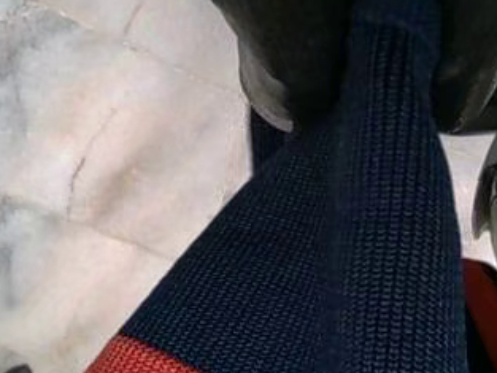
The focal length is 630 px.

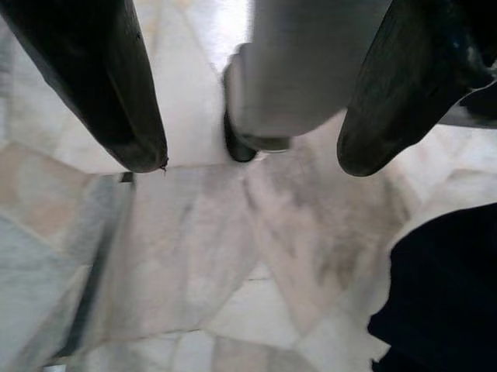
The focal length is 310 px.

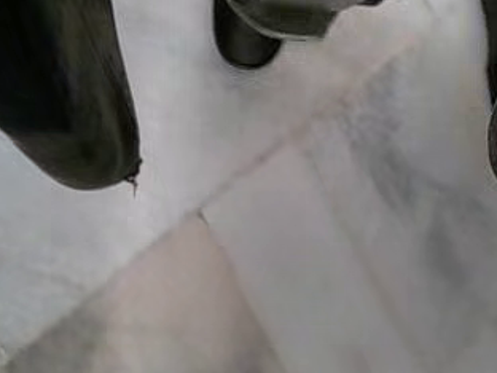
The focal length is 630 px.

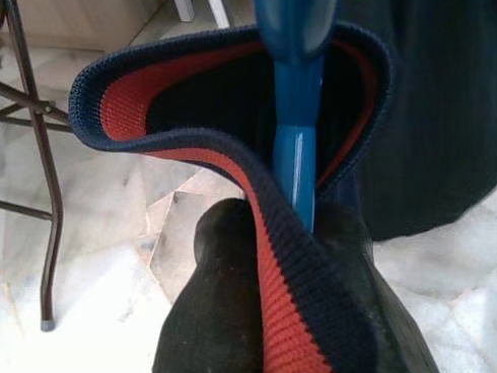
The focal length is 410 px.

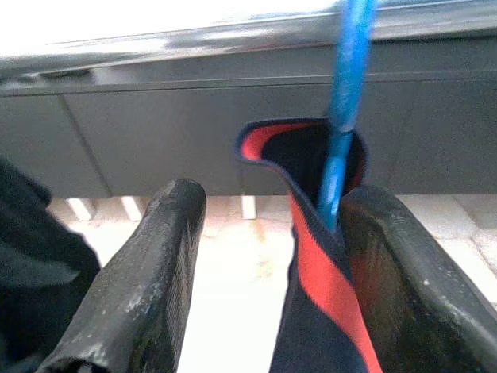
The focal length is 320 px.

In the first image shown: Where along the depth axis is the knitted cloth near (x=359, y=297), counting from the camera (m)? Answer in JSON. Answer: {"result_m": 0.069}
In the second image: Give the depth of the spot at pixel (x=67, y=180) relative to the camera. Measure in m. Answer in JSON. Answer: {"result_m": 0.539}
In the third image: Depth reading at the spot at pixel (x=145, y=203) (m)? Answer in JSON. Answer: {"result_m": 0.592}
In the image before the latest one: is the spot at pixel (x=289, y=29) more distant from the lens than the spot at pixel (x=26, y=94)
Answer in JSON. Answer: {"result": false}
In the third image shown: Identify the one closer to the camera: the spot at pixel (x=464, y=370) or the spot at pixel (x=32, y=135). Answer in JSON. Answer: {"result": "spot at pixel (x=32, y=135)"}
